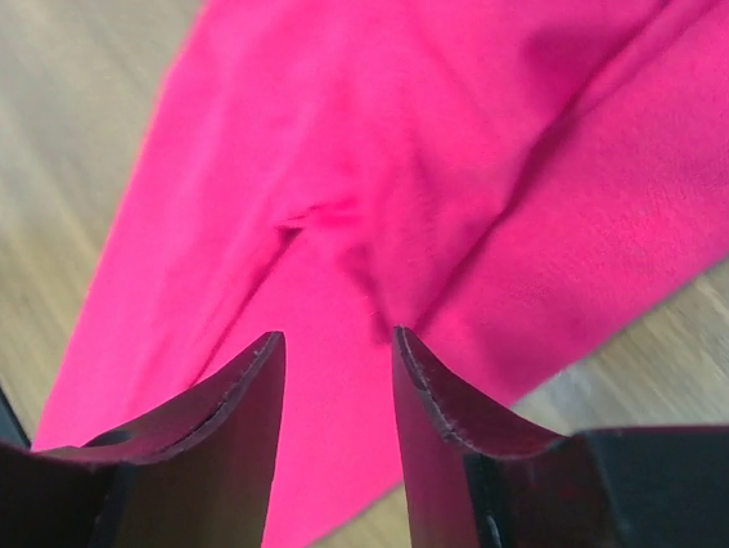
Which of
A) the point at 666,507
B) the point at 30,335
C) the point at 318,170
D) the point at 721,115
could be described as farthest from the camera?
the point at 30,335

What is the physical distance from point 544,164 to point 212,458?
12.9 centimetres

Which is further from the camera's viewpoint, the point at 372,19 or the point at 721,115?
the point at 372,19

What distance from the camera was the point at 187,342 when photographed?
272mm

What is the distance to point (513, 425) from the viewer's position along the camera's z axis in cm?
7.8

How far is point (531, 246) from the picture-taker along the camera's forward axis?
16.3cm

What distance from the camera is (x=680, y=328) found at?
0.487ft

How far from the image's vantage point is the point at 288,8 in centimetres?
19.5

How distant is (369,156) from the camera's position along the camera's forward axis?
0.187 m

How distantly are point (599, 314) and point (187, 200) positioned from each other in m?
0.193

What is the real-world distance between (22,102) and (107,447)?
13.38 inches

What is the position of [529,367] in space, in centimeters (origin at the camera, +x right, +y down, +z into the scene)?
(5.6, 3.2, 17.3)

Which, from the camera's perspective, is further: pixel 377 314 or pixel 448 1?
pixel 377 314

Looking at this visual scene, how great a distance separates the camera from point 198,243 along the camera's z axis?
25.1 cm

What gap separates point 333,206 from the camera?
0.659 ft

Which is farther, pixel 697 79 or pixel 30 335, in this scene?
pixel 30 335

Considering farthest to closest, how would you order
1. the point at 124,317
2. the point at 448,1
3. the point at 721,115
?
the point at 124,317, the point at 448,1, the point at 721,115

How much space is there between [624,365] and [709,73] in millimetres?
85

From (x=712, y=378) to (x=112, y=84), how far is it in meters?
0.294

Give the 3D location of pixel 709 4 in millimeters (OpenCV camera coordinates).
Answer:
(88, -69, 130)

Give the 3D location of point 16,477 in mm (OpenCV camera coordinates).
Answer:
(-26, 15, 37)

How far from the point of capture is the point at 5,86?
0.326m

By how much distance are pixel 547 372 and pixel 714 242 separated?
0.062 meters
